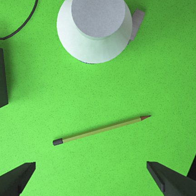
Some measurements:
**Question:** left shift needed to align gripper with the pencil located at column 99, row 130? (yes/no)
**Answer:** no

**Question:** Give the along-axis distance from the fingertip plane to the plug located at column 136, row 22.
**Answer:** 4.7 in

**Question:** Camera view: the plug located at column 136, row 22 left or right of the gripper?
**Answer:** right

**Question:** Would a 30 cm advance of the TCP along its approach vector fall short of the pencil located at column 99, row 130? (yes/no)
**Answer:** no

